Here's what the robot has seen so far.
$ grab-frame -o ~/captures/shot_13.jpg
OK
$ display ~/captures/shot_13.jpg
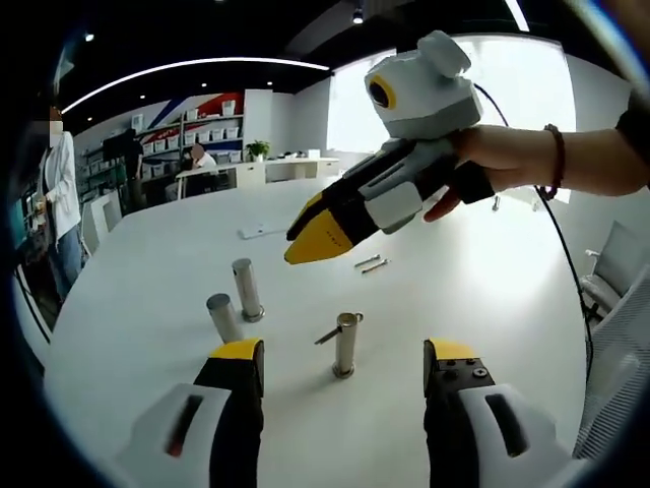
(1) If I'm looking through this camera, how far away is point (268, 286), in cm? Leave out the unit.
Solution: 26.5
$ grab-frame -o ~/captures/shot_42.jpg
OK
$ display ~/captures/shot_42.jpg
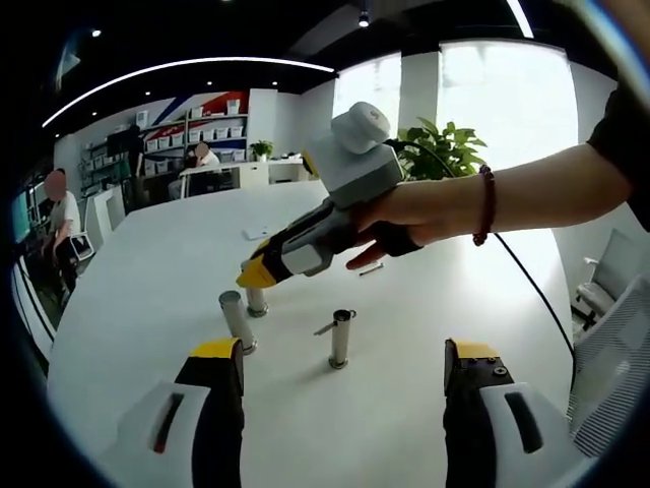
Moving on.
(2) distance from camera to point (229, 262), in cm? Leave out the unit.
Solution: 32.9
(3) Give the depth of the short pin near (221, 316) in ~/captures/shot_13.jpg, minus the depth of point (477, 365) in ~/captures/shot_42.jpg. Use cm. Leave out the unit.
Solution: 6.4
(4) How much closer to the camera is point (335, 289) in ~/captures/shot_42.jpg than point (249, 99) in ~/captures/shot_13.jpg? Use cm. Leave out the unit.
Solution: 387.7
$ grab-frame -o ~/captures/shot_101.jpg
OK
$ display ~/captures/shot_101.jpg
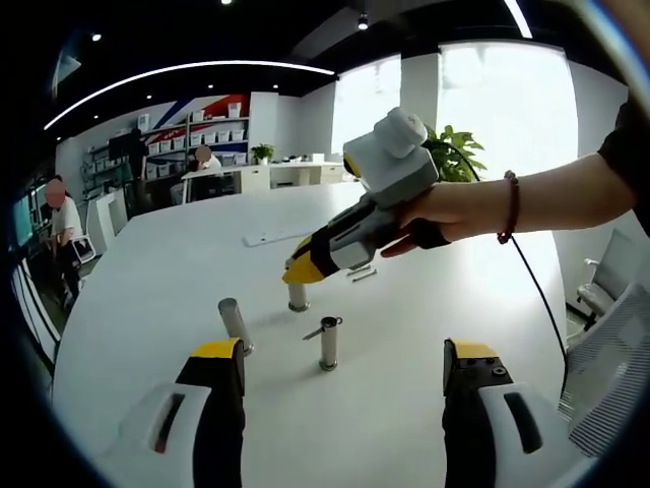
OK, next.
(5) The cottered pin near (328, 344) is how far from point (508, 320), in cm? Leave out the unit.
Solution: 28.1
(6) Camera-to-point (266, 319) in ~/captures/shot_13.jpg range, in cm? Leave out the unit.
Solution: 21.1
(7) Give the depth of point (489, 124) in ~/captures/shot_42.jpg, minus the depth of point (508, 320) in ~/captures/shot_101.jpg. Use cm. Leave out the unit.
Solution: 142.0
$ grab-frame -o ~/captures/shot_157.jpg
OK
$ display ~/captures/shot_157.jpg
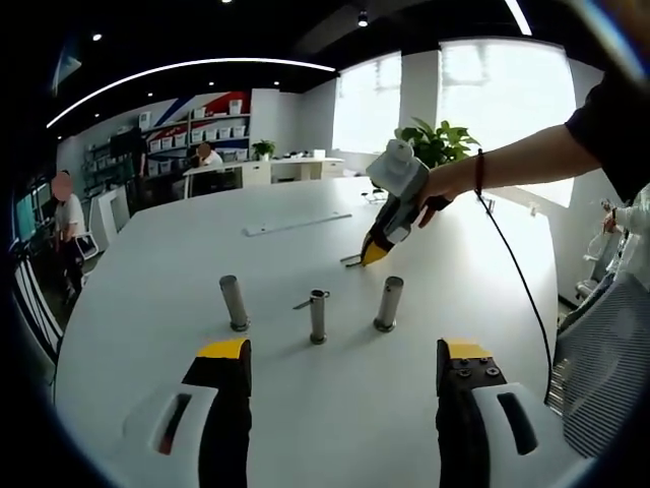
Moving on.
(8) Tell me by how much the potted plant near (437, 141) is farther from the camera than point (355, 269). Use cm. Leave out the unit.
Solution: 37.3
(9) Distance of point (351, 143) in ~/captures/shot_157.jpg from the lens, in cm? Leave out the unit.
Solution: 381.7
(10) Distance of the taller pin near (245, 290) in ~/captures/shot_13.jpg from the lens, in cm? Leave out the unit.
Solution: 19.1
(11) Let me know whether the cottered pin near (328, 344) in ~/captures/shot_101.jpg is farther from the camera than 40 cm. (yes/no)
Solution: no
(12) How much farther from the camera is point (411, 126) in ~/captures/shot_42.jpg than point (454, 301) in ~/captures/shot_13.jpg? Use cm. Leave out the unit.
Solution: 226.1
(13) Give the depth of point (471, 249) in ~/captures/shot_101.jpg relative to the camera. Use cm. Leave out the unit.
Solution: 48.0
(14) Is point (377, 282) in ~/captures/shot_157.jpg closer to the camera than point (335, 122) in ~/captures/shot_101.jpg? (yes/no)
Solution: yes
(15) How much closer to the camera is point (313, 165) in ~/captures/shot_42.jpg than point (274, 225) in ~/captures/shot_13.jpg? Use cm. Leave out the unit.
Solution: 29.1
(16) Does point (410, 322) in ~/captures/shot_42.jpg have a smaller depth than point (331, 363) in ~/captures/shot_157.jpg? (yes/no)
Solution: no
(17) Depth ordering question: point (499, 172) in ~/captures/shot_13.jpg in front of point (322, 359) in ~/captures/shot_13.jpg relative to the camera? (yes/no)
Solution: yes
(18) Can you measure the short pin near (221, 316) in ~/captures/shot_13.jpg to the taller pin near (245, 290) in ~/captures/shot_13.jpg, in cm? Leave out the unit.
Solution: 5.8
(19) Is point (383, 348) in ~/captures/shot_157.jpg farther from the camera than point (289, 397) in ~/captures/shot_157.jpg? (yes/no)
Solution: yes
